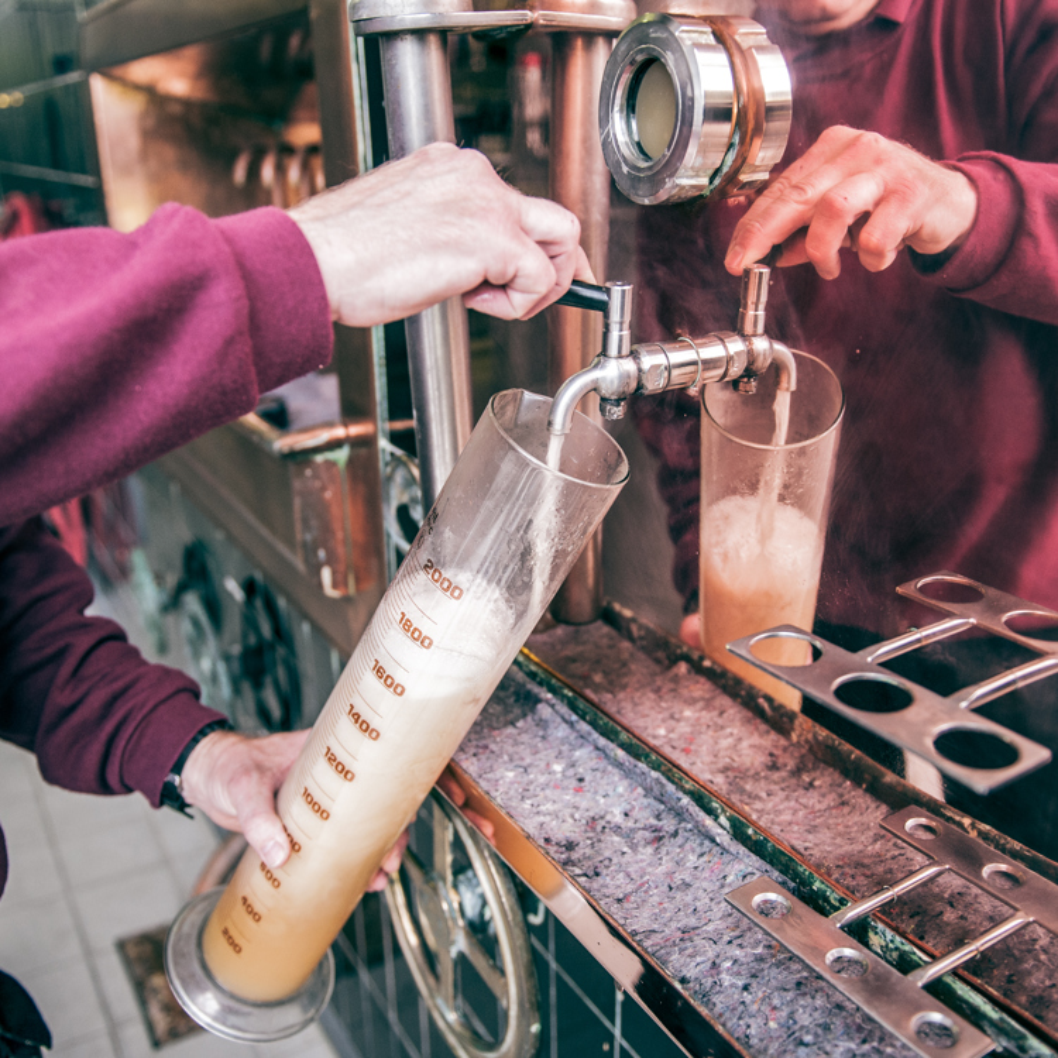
Question: The measuring cylinder @ <409, 694> — real length? Use cm. No need to be exact. Digits only.
Answer: 40

Question: How far is the measuring cylinder @ <409, 694> from me, looking through this camera? Use cm. No need to be exact. Digits only.
Answer: 74

